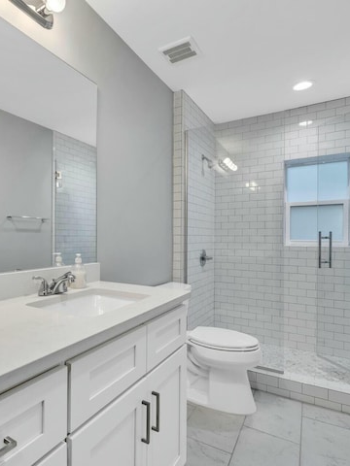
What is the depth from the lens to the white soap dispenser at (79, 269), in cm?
148.6
